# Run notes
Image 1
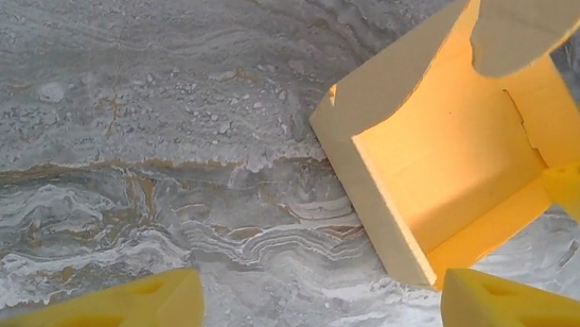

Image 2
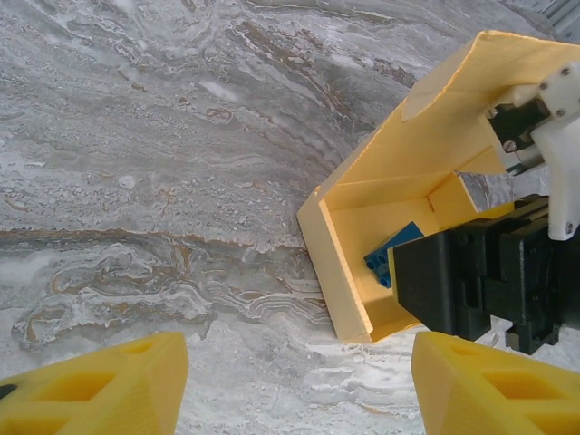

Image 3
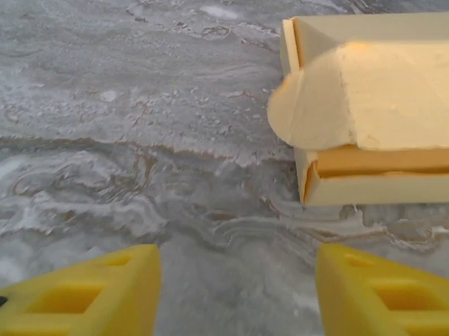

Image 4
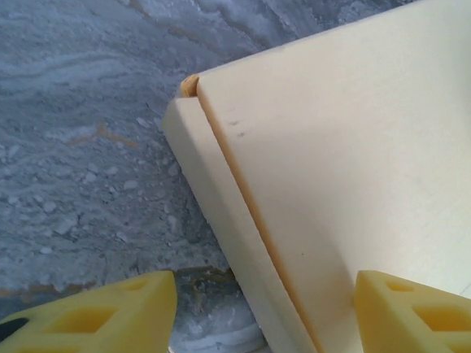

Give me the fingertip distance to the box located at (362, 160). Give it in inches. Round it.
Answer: ~2 inches.
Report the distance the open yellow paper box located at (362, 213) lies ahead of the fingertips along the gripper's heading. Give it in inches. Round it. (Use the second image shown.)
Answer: ~8 inches.
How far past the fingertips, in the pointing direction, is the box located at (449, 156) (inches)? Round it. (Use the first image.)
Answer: ~6 inches.
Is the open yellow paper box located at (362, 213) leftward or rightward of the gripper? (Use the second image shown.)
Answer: Right.
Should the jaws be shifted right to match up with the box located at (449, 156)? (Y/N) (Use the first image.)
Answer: Y.
